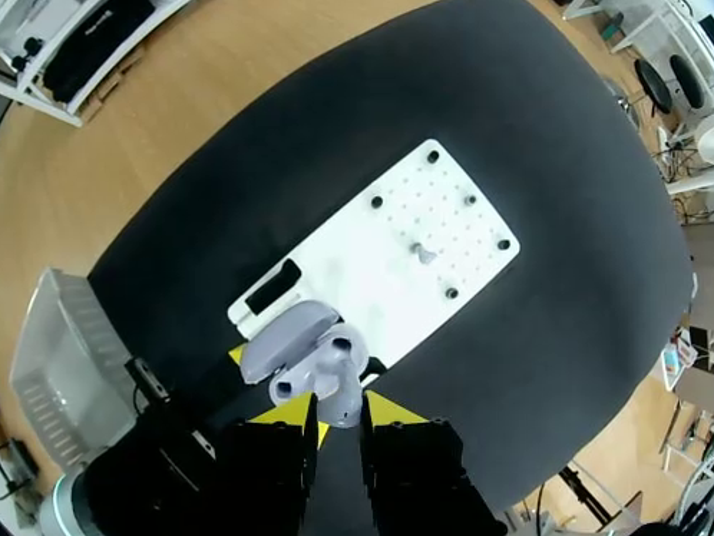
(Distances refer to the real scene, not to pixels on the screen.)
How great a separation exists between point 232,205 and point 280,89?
0.508 feet

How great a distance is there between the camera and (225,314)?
31.6cm

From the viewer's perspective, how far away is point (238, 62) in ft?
3.497

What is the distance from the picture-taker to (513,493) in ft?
1.026

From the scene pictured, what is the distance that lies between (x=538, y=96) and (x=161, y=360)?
1.996 ft

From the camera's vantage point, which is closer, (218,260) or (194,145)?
(218,260)

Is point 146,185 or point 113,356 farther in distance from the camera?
point 146,185

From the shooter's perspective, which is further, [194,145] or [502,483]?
[194,145]

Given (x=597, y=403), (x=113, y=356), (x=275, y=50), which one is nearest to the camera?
(x=113, y=356)

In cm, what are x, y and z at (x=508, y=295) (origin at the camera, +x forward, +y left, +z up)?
(31.3, -17.1, -3.0)

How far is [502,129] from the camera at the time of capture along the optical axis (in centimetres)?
31.2

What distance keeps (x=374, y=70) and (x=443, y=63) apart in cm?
9.0

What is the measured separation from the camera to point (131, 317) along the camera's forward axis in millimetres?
317

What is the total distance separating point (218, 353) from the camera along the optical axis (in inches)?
12.46

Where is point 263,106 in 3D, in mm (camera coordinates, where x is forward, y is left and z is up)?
(316, 111, 196)

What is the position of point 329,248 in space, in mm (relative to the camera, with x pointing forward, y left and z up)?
(308, 28, 20)

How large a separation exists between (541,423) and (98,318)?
2.026ft

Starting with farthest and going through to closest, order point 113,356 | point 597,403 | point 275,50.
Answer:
1. point 275,50
2. point 597,403
3. point 113,356

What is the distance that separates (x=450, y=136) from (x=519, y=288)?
19.0cm

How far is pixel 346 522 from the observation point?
311mm

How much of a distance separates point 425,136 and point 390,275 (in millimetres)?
162

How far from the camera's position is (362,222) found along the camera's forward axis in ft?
1.011

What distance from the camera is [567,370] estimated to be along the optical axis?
1.025ft
